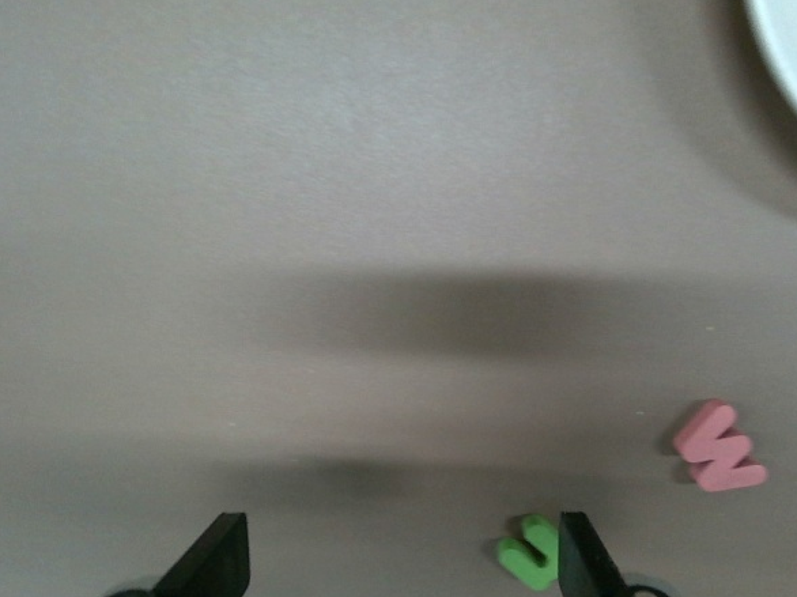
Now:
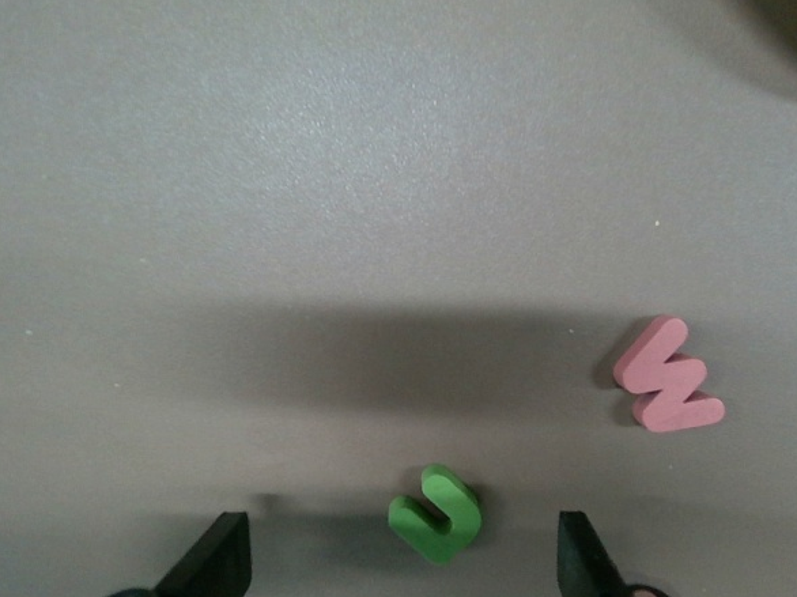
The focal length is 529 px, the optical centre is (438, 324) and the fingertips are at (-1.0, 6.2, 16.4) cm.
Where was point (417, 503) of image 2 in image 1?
[519, 544]
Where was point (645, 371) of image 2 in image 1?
[700, 446]
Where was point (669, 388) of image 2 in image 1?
[720, 458]
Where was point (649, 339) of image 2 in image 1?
[704, 420]
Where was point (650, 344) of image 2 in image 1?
[705, 425]
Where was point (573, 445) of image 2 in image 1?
[640, 499]
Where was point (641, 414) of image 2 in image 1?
[697, 477]
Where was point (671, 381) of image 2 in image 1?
[722, 453]
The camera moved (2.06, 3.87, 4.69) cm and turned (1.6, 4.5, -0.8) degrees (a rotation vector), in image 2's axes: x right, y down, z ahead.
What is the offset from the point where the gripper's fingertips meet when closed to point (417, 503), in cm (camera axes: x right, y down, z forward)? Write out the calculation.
Same point in image 1: (519, 544)
Lens distortion: small
With the camera's turn undone = (519, 544) rotated by (-1.6, -4.5, 0.8) degrees = (474, 560)
Disparity in x = 474 - 417 = 57 px
Pixels from centre = 474 - 438 = 36 px
Depth = (focal length · move right - pixels from centre · move ahead) / disparity = (529 · 2.06 - 36 · 4.69) / 57 = (1089.74 - 168.84) / 57 = 920.9 / 57 = 16.2 cm
Right of the camera = (x - centre x) · depth / focal length = (417 - 438) · 16.2 / 529 = -0.6 cm
Down from the camera = (y - centre y) · depth / focal length = (503 - 324) · 16.2 / 529 = 5.5 cm
From the fingertips = (right, down, depth) - fingertips = (-0.6, 5.5, 16.2) - (-1.0, 6.2, 16.4) = (0.4, -0.7, -0.2) cm
Between the fingers? yes
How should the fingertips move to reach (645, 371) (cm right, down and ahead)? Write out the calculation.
Same point in image 1: (700, 446)
Lens distortion: small
With the camera's turn undone = (700, 446) rotated by (-1.6, -4.5, 0.8) degrees = (650, 460)
Disparity in y = 460 - 371 = 89 px
Pixels from centre = 460 - 324 = 136 px
Depth = (focal length · move down - pixels from centre · move ahead) / disparity = (529 · 3.87 - 136 · 4.69) / 89 = (2047.23 - 637.84) / 89 = 1409.39 / 89 = 15.8 cm
Right of the camera = (x - centre x) · depth / focal length = (645 - 438) · 15.8 / 529 = 6.2 cm
Down from the camera = (y - centre y) · depth / focal length = (371 - 324) · 15.8 / 529 = 1.4 cm
From the fingertips = (right, down, depth) - fingertips = (6.2, 1.4, 15.8) - (-1.0, 6.2, 16.4) = (7.2, -4.8, -0.6) cm
Between the fingers? no
